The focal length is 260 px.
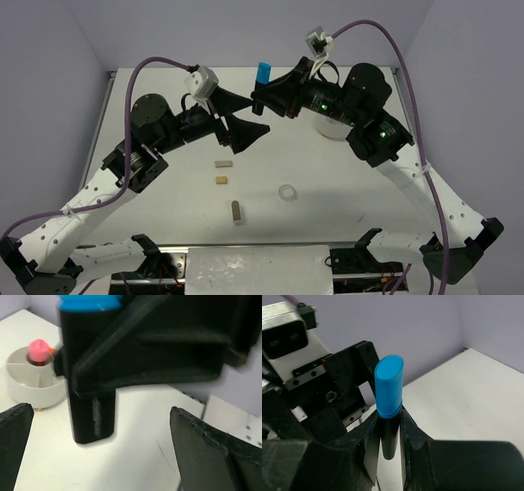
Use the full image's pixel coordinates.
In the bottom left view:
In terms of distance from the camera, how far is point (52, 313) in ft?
2.917

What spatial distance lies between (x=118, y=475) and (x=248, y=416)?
0.480 metres

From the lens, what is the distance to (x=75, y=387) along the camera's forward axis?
0.115 meters

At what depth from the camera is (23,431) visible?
135mm

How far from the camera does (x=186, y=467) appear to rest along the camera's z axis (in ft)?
0.396

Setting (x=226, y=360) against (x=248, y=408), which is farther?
(x=248, y=408)

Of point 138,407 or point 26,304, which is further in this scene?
point 26,304

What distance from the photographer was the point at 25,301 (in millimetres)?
863

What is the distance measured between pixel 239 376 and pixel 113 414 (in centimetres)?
70.5

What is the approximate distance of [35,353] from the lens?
539mm

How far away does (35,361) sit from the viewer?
552 millimetres

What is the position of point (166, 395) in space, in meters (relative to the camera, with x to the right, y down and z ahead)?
(0.105, 0.006, 0.791)

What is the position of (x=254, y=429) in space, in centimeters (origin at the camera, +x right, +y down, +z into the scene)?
(22.6, 6.7, 48.9)

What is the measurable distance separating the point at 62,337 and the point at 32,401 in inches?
20.05

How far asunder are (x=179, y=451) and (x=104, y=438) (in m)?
0.042

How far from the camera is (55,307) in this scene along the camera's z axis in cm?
86.8

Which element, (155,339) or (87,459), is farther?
(87,459)
